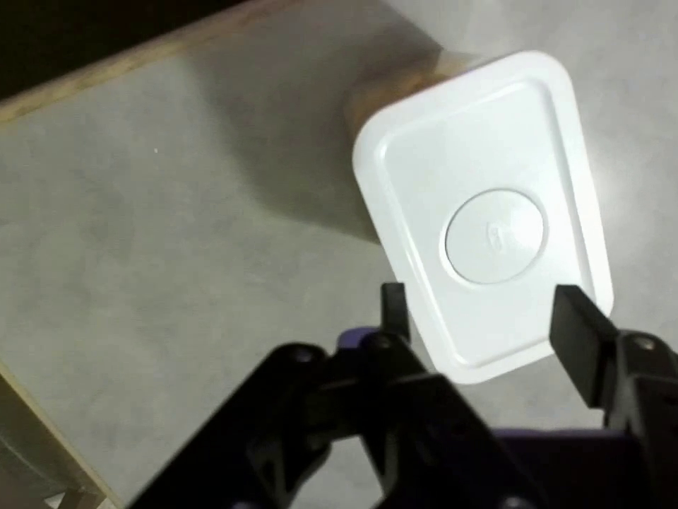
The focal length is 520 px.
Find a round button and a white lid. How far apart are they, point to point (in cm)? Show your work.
Round button: pixel (495, 232), depth ≈ 25.2 cm
White lid: pixel (470, 160), depth ≈ 23.5 cm
Difference in the image plane ≈ 3.5 cm
Depth difference = 25.2 - 23.5 = 1.7 cm
Straight-line distance = √(difference in the image plane² + depth difference²) = √(3.5² + 1.7²) = 3.9 cm
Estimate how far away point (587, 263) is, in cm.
26.6
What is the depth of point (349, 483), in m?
0.535
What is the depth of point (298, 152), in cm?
39.1
